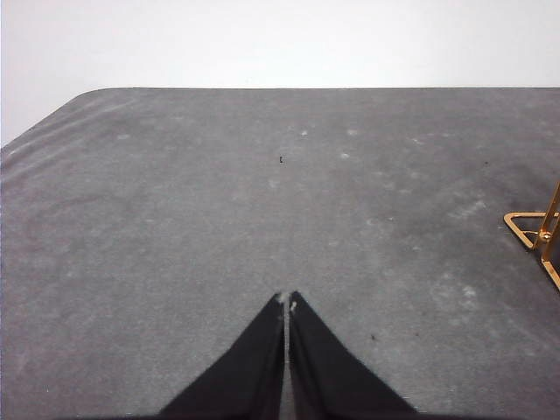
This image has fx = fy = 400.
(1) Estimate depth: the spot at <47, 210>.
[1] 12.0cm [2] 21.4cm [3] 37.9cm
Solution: 3
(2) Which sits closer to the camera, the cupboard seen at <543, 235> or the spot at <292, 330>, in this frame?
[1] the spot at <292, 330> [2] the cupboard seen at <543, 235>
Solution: 1
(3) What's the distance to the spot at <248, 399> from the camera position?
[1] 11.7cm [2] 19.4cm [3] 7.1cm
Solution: 3
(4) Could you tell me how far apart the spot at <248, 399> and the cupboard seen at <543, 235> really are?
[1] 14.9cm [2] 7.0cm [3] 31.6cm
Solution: 3
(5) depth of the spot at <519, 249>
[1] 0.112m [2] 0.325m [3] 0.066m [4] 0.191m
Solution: 2
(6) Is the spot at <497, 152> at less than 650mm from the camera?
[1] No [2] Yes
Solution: 2
